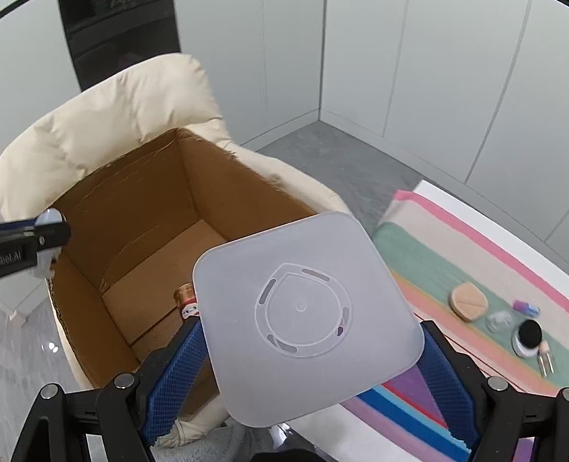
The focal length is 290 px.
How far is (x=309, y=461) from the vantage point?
256 mm

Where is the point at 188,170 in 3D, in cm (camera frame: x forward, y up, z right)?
(48.8, 10.7, -17.1)

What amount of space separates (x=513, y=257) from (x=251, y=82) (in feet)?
3.823

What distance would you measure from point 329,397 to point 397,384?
0.311 meters

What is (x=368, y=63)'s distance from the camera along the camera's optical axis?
115.4cm

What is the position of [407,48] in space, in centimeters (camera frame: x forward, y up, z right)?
(96.4, 76.8, 48.8)

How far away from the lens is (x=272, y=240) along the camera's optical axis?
5.10 inches

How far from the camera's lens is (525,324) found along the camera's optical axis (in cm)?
33.4

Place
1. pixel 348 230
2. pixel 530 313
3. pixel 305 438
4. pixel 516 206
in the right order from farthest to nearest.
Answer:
pixel 516 206
pixel 530 313
pixel 305 438
pixel 348 230

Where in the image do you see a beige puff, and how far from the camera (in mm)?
[469, 300], 383 mm

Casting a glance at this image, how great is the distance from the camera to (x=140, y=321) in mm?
436

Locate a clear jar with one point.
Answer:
(499, 322)

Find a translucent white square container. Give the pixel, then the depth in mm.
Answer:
[302, 318], 109 mm

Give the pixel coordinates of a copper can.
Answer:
[187, 300]

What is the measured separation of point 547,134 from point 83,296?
1363 millimetres

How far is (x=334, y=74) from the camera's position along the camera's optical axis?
4.394ft

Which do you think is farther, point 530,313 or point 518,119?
point 518,119

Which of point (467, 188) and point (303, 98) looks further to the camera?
point (303, 98)

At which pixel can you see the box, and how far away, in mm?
(132,210), 455 mm

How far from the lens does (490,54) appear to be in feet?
2.317

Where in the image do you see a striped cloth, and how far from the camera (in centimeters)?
(449,276), 43.3 centimeters

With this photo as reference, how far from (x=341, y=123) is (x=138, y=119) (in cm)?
122.2

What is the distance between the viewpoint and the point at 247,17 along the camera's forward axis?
3.021 feet
